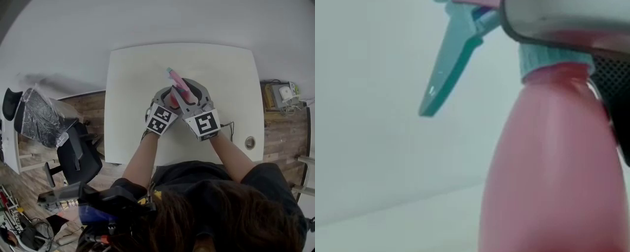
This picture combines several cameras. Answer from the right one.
In this image, the depth of the spray bottle @ <554, 226> is roughly 0.057 m.
Of the two, the spot at <494, 118> and the spot at <428, 52>, the one nearest the camera is the spot at <428, 52>.
Of the two, the spot at <395, 138> and the spot at <616, 80>, the one nearest the camera is the spot at <616, 80>.
Relative to the camera, the spot at <434, 149> sits at a depth of 0.368 m.
The distance from the camera to the spot at <392, 145> comes out to 0.335 m.
